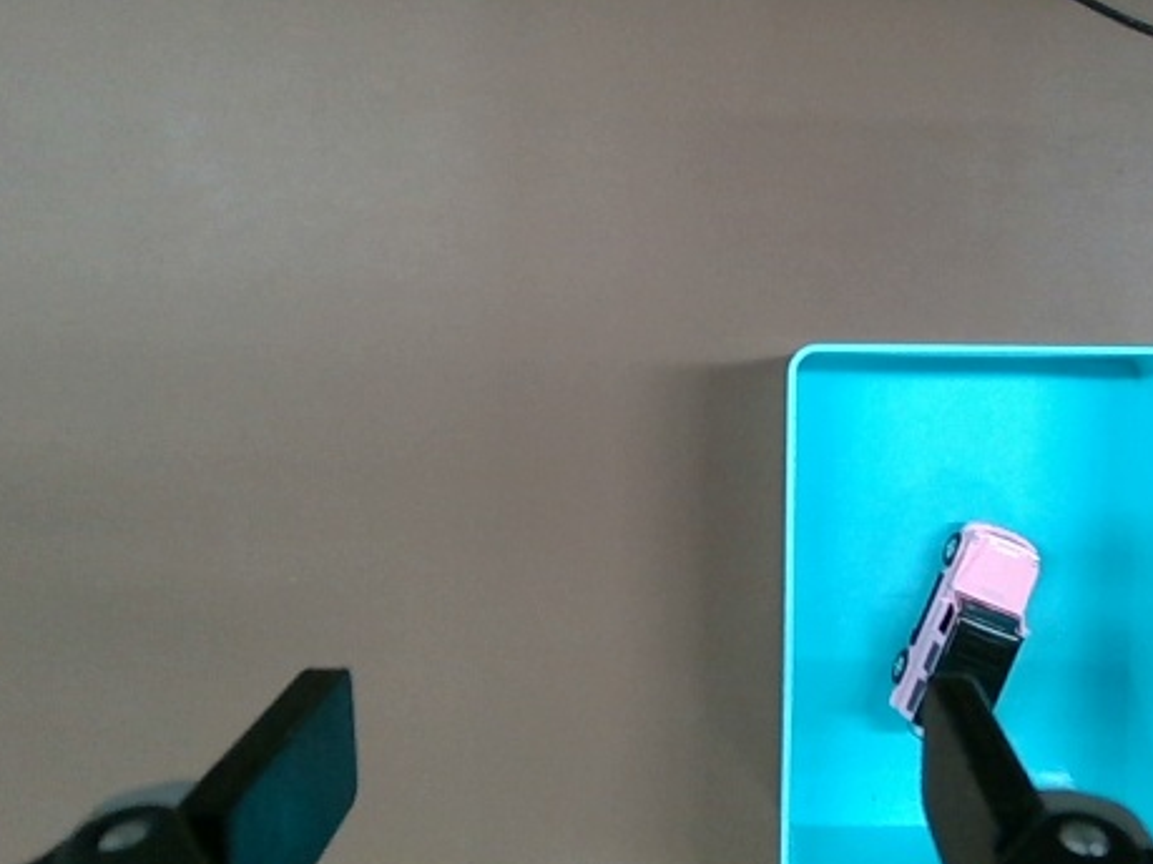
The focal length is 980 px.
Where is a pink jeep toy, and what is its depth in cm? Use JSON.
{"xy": [970, 616], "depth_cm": 55.7}
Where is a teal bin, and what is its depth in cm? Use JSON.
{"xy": [1134, 541], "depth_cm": 60.6}
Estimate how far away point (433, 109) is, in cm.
58.8
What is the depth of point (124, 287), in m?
0.589
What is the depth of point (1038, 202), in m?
0.598
